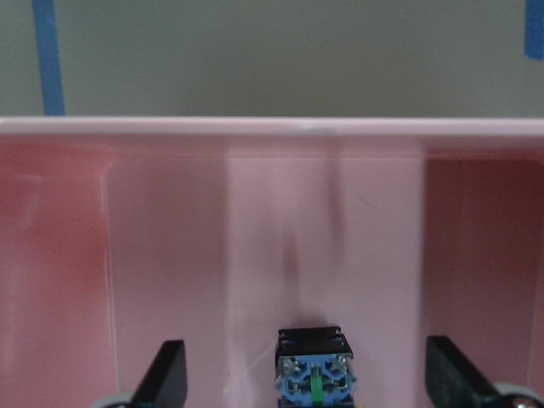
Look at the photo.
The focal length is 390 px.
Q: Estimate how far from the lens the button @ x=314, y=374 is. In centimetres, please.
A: From the lens, the button @ x=314, y=374 is about 17.4cm away.
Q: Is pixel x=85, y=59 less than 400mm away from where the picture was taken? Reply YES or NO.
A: YES
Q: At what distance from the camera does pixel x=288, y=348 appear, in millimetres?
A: In this image, the depth of pixel x=288, y=348 is roughly 180mm.
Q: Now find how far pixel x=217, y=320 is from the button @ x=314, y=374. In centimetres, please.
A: The estimated distance from pixel x=217, y=320 to the button @ x=314, y=374 is 5.5cm.
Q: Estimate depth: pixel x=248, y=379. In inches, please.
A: The distance from the camera to pixel x=248, y=379 is 8.0in.
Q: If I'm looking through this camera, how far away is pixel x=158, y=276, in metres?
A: Measured from the camera, pixel x=158, y=276 is 0.195m away.
